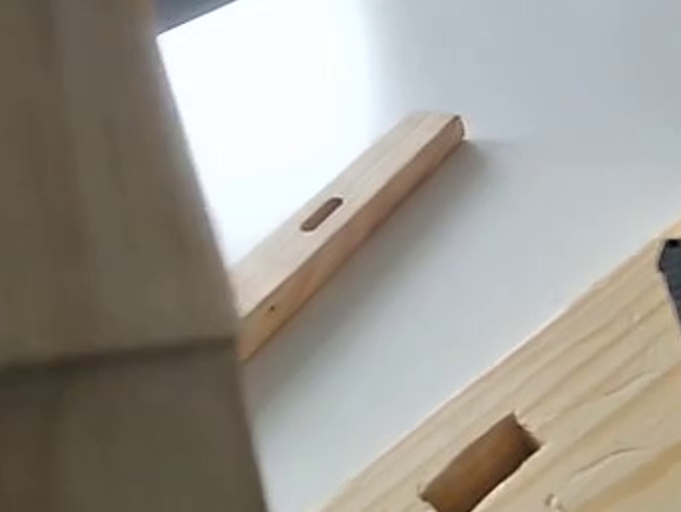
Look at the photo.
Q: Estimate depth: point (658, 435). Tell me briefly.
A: From the viewpoint of this photo, point (658, 435) is 16.9 cm away.
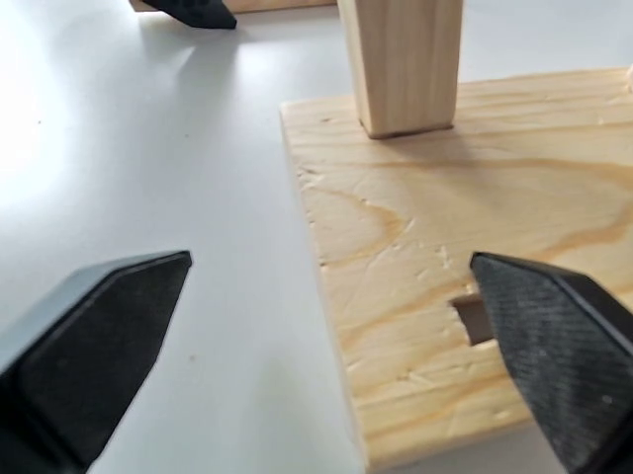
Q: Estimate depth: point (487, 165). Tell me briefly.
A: From the viewpoint of this photo, point (487, 165) is 13.1 cm away.
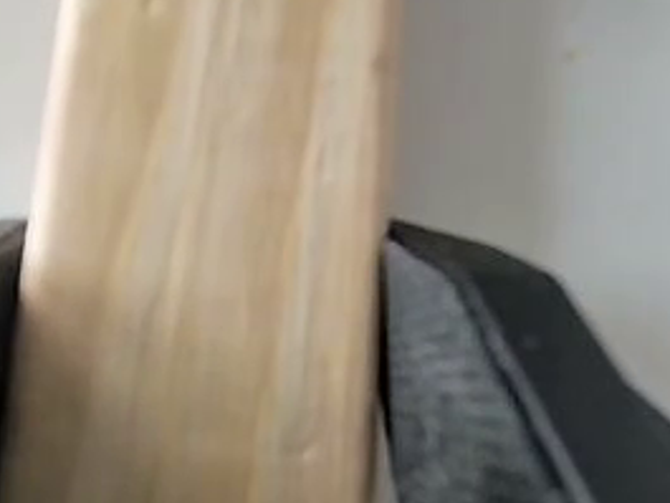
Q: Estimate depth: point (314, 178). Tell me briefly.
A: From the viewpoint of this photo, point (314, 178) is 8.5 cm away.
